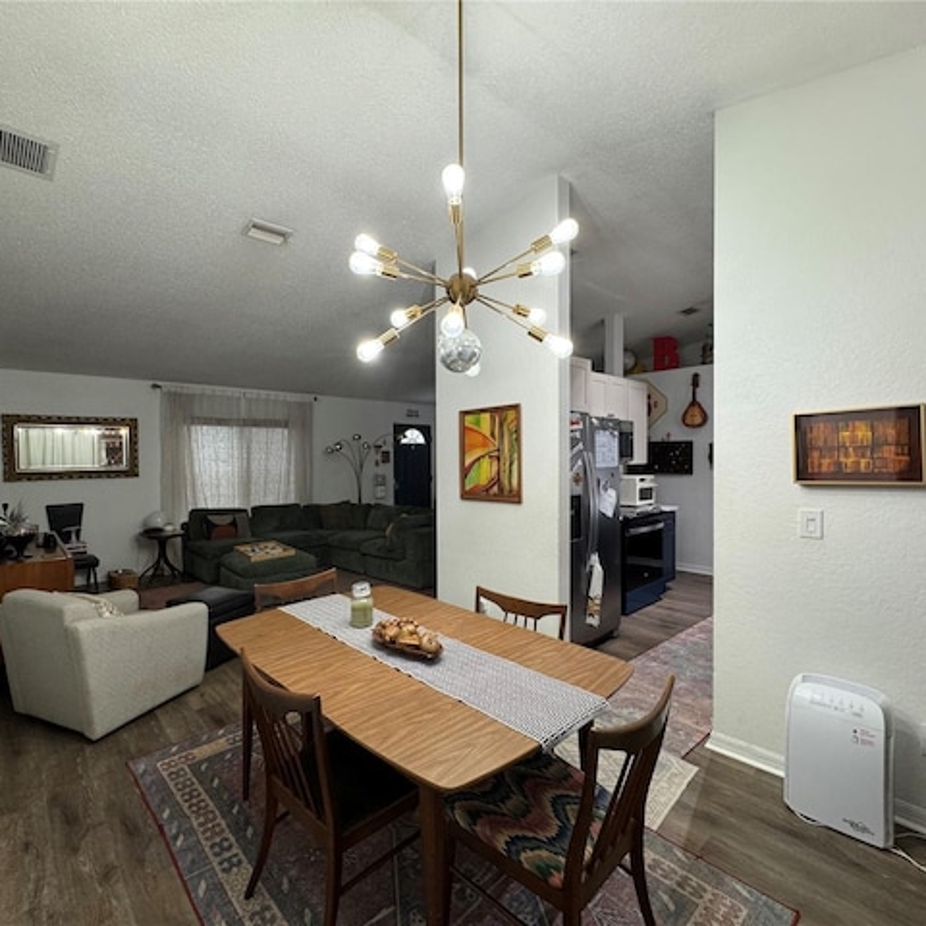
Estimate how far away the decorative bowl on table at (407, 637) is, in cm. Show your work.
Endpoints: (373, 627), (443, 648)
Real size ≈ 27.2 cm
Apparent size = √((443 - 373)² + (648 - 627)²) = 73 px
Focal length ≈ 500 px
Depth = focal length × real size / apparent size = 500 × 27.2 / 73 = 186.3 cm
